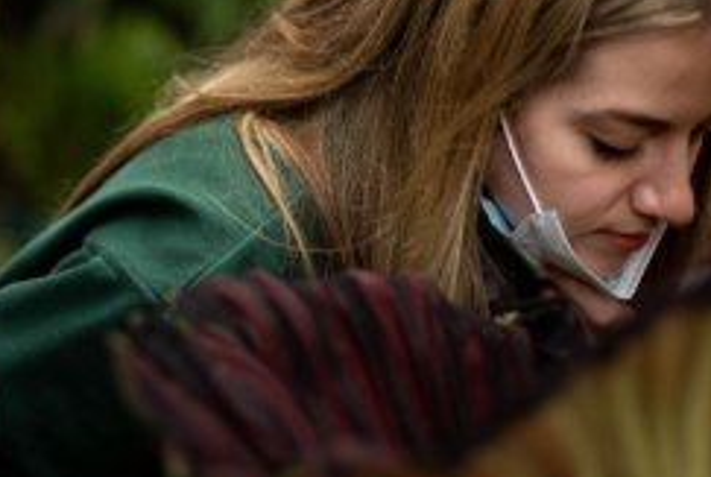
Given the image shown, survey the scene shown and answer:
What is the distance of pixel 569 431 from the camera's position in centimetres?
65

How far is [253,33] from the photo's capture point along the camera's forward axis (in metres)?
1.47

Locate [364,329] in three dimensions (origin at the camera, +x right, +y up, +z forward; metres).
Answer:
(0.00, -0.03, 0.76)

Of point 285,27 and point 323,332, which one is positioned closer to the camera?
point 323,332

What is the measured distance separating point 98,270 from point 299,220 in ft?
0.37

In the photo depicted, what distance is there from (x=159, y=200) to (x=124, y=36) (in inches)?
92.7

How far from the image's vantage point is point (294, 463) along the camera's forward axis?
2.25 feet

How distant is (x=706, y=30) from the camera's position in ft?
3.91

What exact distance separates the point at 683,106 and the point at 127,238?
0.27 meters

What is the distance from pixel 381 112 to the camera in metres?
1.31

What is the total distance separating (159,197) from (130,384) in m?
0.53

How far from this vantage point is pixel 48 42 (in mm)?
3669

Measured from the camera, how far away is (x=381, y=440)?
2.38 ft

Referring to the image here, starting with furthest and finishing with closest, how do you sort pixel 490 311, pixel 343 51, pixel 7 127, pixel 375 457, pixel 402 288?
pixel 7 127 → pixel 343 51 → pixel 490 311 → pixel 402 288 → pixel 375 457

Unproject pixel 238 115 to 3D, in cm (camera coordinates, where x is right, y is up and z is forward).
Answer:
(-6, 6, 133)

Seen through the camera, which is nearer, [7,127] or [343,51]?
[343,51]

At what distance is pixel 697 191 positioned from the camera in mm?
1306

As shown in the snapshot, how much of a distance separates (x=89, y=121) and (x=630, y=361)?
2.95m

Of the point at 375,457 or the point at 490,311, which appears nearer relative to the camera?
the point at 375,457

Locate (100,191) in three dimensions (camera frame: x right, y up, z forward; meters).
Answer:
(-0.13, 0.02, 1.29)

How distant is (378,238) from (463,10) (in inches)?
4.7

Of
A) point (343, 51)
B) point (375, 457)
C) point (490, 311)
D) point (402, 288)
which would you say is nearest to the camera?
point (375, 457)

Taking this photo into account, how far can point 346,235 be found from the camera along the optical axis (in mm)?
1269
